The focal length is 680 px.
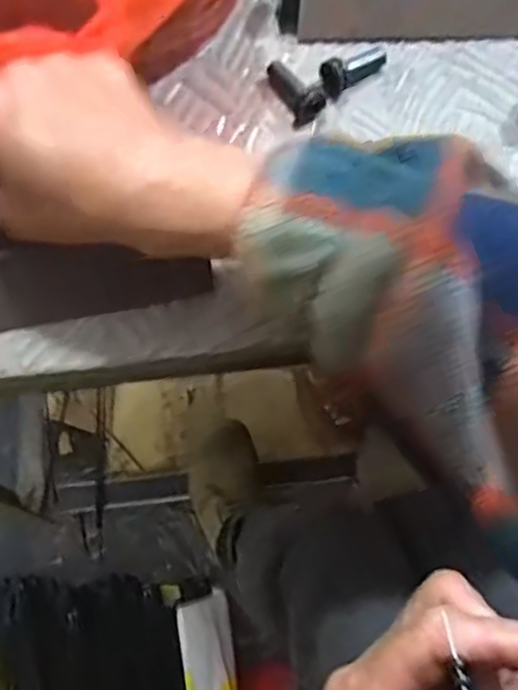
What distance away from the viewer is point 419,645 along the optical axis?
0.21 metres

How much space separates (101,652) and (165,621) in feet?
0.32

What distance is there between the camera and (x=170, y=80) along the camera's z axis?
0.36 meters

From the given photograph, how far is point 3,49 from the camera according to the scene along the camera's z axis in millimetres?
296

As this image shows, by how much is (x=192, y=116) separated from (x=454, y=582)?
25.8 cm

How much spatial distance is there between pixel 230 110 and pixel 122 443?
28.07 inches

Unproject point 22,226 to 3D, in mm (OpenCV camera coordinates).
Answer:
(-98, -49, 278)

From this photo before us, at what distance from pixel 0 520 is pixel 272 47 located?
0.88 metres

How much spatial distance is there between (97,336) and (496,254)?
0.17 metres

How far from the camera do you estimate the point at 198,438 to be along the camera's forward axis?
1.00 m

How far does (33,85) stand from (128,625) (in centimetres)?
88.1

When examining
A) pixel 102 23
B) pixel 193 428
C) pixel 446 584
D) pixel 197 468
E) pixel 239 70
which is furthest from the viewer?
pixel 193 428

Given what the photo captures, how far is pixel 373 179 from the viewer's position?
0.800 ft

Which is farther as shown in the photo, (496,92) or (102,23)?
(496,92)

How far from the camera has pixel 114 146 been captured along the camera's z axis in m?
0.26

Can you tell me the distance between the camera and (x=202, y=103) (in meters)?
0.36

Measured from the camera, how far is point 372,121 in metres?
0.36

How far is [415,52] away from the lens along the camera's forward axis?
1.258ft

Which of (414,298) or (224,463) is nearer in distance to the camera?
(414,298)

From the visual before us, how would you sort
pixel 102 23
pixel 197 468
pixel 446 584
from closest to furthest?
pixel 446 584
pixel 102 23
pixel 197 468

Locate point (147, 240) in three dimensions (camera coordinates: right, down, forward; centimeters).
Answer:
(-4.2, -4.0, 25.7)

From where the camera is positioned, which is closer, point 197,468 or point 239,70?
point 239,70

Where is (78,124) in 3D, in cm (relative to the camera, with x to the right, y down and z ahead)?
(-6.8, -8.3, 25.4)
